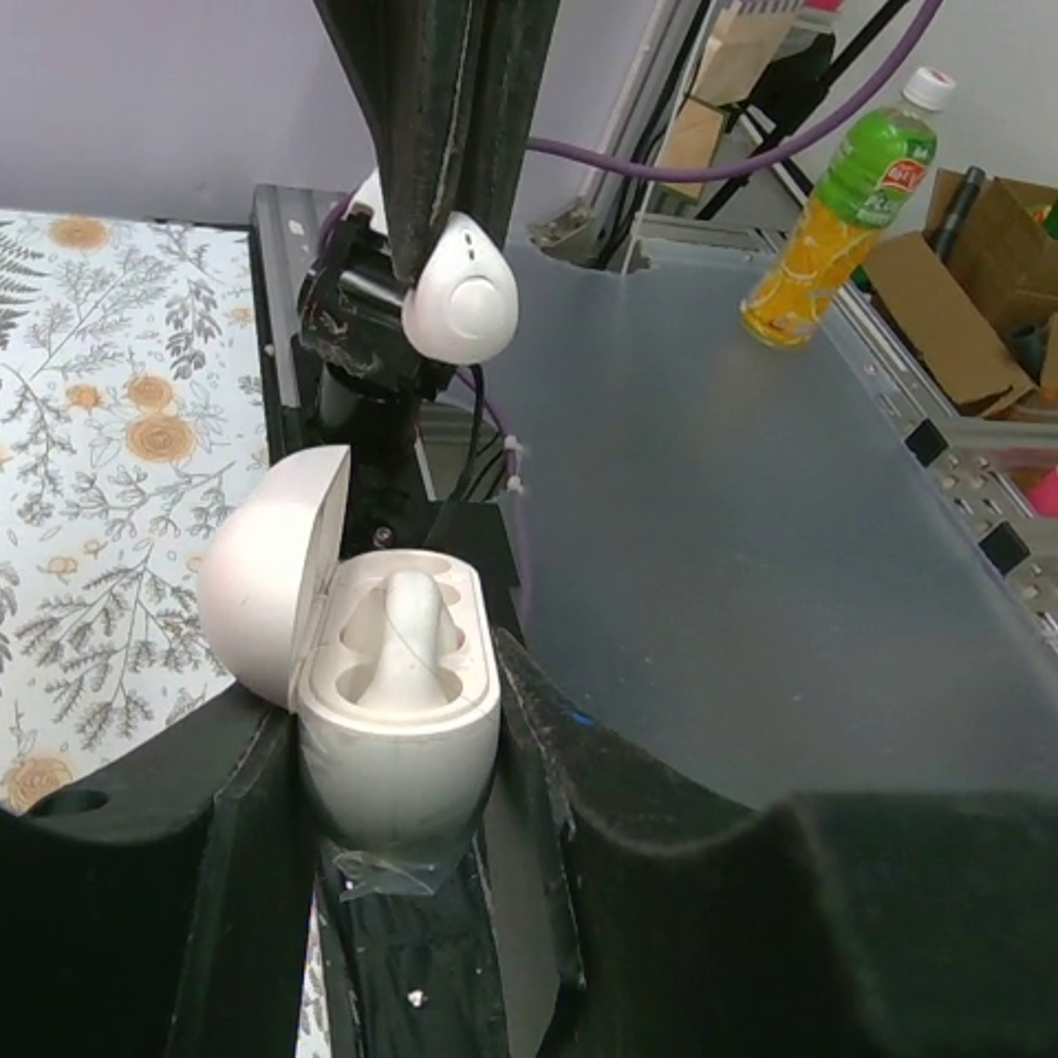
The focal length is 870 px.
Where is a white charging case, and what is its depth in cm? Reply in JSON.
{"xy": [292, 616], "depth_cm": 9.2}
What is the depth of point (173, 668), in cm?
42.2
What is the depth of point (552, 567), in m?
0.523
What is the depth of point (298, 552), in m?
0.096
